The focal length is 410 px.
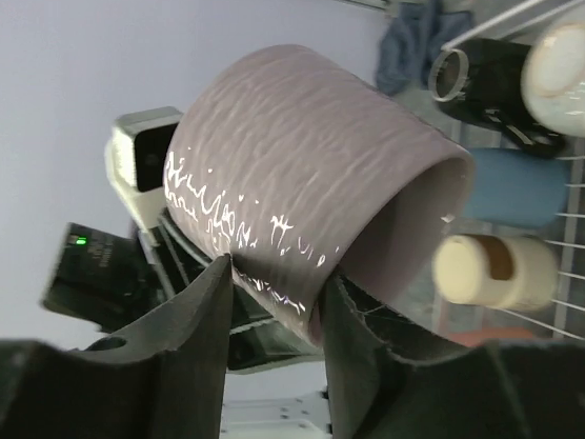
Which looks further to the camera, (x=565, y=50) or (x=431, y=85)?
(x=431, y=85)

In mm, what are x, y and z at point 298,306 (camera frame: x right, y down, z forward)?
(2, 29, 137)

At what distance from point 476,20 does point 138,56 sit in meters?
0.591

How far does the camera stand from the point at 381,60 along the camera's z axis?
2.635 feet

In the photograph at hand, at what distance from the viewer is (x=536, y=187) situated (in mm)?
372

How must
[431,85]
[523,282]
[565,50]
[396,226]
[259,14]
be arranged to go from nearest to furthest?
[396,226], [565,50], [523,282], [431,85], [259,14]

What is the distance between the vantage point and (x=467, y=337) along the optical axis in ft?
1.304

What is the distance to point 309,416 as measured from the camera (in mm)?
568

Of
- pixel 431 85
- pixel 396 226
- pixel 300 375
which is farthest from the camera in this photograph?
pixel 300 375

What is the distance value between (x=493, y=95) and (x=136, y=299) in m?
0.338

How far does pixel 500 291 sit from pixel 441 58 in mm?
220

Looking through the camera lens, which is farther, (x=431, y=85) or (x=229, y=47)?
(x=229, y=47)

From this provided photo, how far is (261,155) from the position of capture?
0.137m

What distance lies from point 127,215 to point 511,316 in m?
0.671

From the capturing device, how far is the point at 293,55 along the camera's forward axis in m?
0.160

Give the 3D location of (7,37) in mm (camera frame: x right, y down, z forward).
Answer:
(-513, -328, 718)

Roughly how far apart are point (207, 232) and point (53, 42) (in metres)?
0.784

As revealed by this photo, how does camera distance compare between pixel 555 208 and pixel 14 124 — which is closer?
pixel 555 208

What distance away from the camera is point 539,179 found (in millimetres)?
372

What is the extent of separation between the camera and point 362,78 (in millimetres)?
910

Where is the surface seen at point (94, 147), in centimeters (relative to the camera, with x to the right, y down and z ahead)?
(-38.0, -13.7, 77.2)

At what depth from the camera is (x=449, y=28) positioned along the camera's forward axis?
0.620 meters

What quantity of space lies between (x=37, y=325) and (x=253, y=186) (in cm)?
82.3
